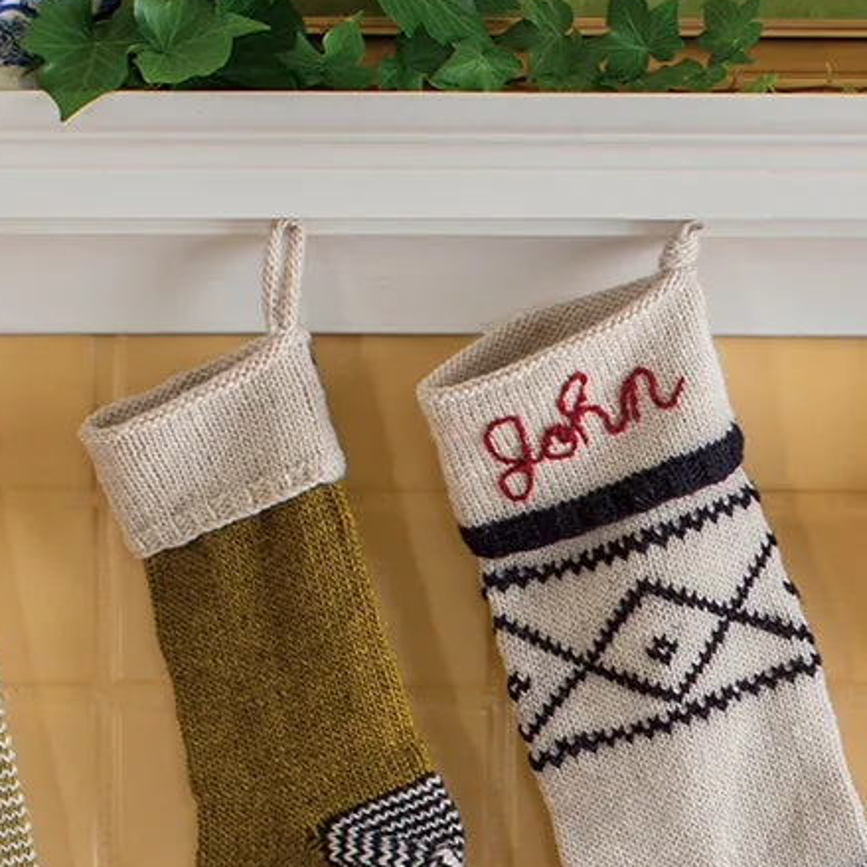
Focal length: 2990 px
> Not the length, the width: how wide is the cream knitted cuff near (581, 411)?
0.5 feet
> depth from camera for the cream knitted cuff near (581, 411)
5.3 feet
